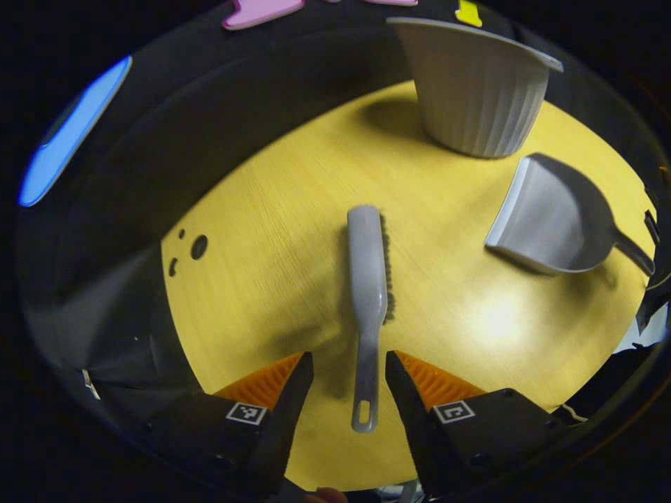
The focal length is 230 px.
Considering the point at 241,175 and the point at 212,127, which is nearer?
the point at 212,127

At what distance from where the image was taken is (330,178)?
1.078 feet

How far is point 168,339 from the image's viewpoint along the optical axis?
0.343 metres

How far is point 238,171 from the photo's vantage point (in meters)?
0.379

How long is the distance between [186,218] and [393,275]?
41.9 centimetres

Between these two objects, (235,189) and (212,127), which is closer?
(212,127)

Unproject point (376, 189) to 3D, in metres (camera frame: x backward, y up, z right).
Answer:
(-0.305, 0.101, 0.058)

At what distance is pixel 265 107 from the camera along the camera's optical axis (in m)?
0.267

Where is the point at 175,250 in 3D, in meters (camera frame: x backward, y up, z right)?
(-0.380, 0.004, -0.335)

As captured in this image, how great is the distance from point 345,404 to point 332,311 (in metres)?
0.145

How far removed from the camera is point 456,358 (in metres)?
0.204

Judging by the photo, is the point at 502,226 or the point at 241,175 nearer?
the point at 502,226

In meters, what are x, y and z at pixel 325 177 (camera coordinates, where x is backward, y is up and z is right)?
(-0.331, 0.130, -0.017)

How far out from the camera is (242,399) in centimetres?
7.6

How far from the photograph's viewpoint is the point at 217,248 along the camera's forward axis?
34.6 centimetres

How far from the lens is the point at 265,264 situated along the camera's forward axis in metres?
0.315

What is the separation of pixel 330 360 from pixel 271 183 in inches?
12.61

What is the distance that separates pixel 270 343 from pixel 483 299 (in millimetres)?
285

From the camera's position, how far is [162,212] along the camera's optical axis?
0.322 meters

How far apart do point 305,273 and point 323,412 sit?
0.222 metres

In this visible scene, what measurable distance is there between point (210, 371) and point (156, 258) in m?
0.294
